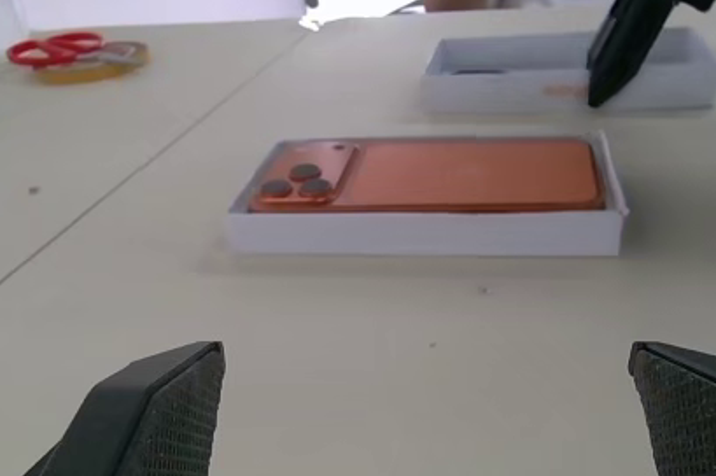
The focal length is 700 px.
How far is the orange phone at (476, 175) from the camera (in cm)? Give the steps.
Physical span: about 16.0 cm
Endpoints: (261, 175), (599, 175)
Span in the image = 599 - 261 = 338 px
Depth = focal length * physical span / span in the image = 700 * 16.0 / 338 = 33.1 cm
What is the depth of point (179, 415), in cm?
8.4
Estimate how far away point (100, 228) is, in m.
0.36
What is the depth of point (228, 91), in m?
0.54
